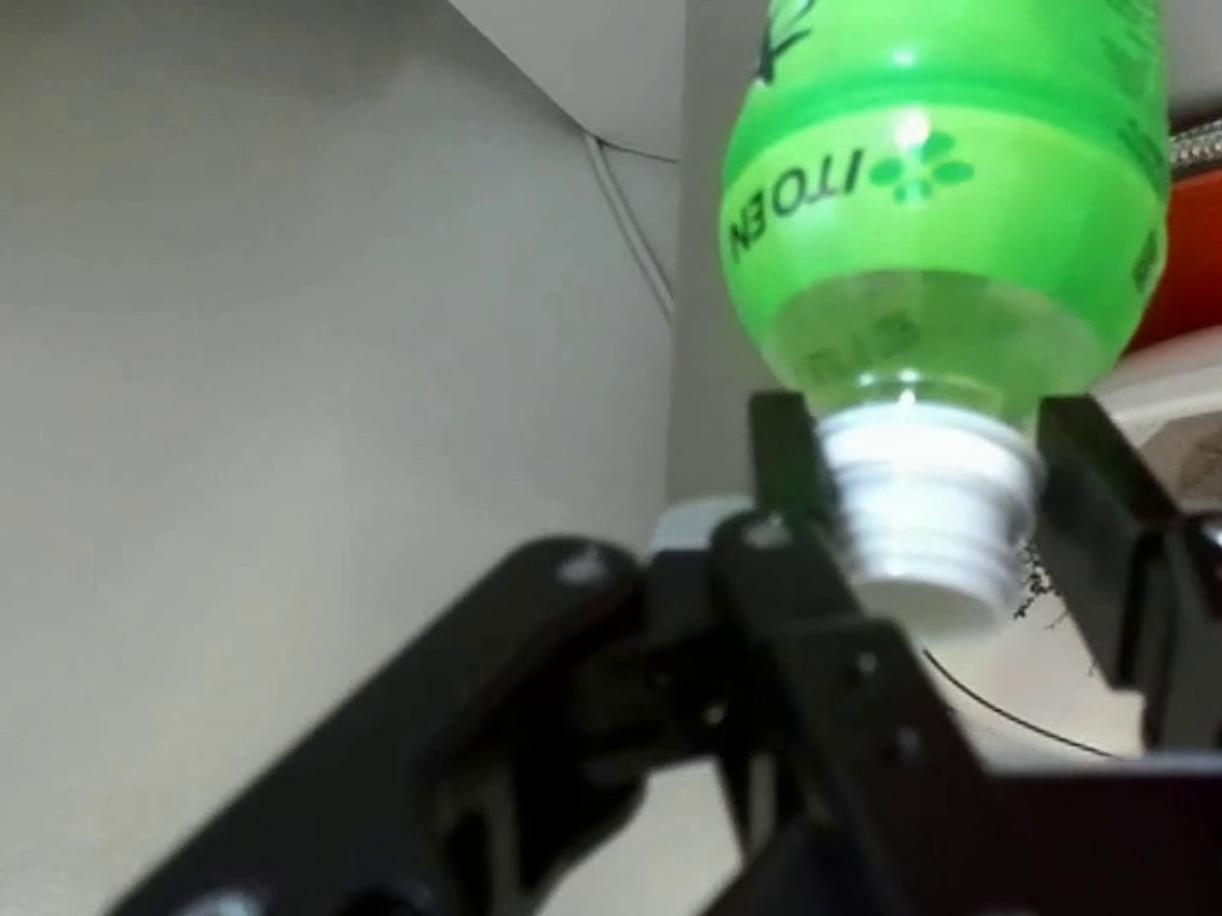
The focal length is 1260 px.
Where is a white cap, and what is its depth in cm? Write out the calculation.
Position in the image: (940, 473)
Edge pixels: (921, 404), (964, 635)
Size in pixels = sqrt((964 - 921)^2 + (635 - 404)^2) = 235 px
True size ≈ 2.9 cm
Distance from the camera = focal length * true size / size in pixels = 1260 * 2.9 / 235 = 15.5 cm
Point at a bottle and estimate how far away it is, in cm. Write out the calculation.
Position in the image: (947, 181)
Edge pixels: (724, 175), (1169, 175)
Size in pixels = 1169 - 724 = 445 px
True size ≈ 6.3 cm
Distance from the camera = focal length * true size / size in pixels = 1260 * 6.3 / 445 = 17.8 cm
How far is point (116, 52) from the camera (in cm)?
85.7
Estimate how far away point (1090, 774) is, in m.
0.095
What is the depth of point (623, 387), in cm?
81.6
